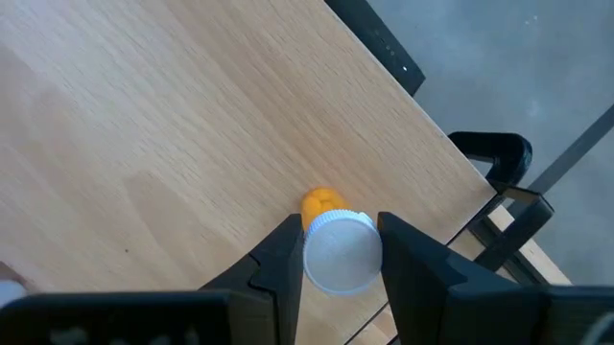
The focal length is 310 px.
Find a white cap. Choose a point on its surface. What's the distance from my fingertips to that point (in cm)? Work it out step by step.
Where the fingertips would meet: pixel (343, 226), depth: about 10.9 cm
White cap: pixel (342, 249), depth: about 9.7 cm
Ahead = object depth - fingertip depth = 9.7 - 10.9 = -1.2 cm
Right of the fingertips: about -0.2 cm
Down from the fingertips: about 0.5 cm
Distance = sqrt(ahead^2 + right^2 + down^2) = sqrt((-1.2)^2 + (-0.2)^2 + 0.5^2) = 1.3 cm
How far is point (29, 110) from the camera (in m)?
0.14
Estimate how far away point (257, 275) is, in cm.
6.4
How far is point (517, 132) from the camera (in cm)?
120.5
